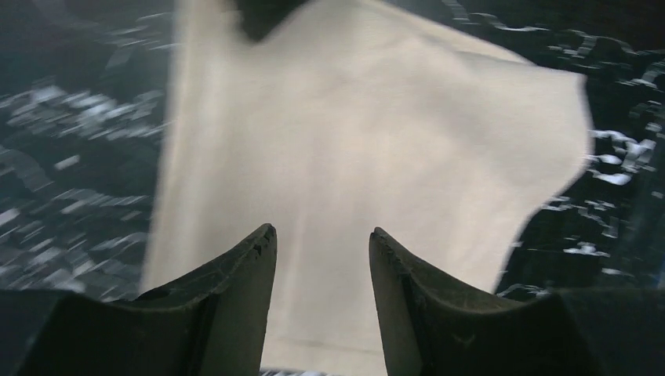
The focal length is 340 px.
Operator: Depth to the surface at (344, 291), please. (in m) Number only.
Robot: 0.244
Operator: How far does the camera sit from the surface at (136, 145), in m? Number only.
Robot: 0.194
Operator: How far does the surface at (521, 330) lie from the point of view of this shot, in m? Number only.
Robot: 0.040
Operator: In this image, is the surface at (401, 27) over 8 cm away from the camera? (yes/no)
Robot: Yes
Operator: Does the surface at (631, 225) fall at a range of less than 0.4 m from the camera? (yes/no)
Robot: Yes
